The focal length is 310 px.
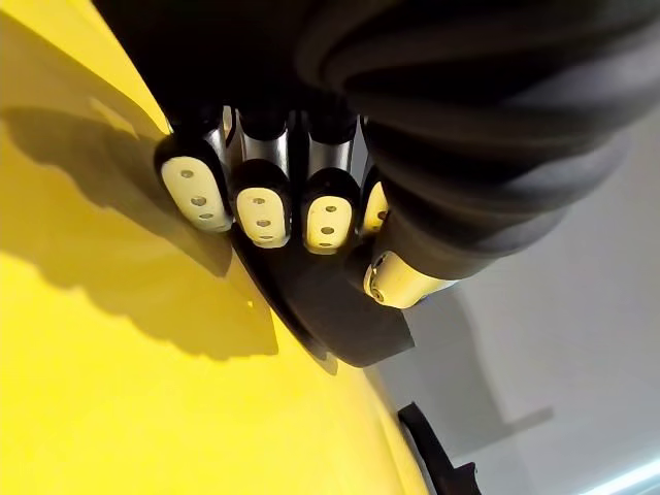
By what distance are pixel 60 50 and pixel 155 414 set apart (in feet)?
0.351

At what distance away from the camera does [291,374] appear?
0.136 meters

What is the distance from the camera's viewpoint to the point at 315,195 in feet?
0.316

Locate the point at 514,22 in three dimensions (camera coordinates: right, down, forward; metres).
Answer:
(0.021, -0.028, 0.037)

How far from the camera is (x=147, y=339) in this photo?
0.070 meters

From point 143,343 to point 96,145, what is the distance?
0.191ft

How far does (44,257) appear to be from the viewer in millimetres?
57

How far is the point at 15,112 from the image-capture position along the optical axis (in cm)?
6.6

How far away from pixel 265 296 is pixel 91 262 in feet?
0.274

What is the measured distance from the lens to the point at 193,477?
0.213ft

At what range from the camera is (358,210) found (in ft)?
0.345

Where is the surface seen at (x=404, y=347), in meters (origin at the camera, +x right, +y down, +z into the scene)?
(0.036, 0.047, 0.166)

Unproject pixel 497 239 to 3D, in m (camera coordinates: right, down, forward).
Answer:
(0.032, -0.004, 0.062)

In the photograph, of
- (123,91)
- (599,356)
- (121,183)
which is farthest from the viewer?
(599,356)

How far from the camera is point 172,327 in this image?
0.260 ft

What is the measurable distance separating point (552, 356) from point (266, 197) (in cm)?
93.1

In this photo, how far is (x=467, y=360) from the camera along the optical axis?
2.696 ft

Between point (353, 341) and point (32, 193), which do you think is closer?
point (32, 193)

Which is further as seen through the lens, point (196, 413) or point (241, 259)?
point (241, 259)

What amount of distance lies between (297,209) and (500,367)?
0.872m

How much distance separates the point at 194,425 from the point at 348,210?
0.071 metres

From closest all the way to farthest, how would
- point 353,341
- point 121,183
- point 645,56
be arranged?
1. point 645,56
2. point 121,183
3. point 353,341
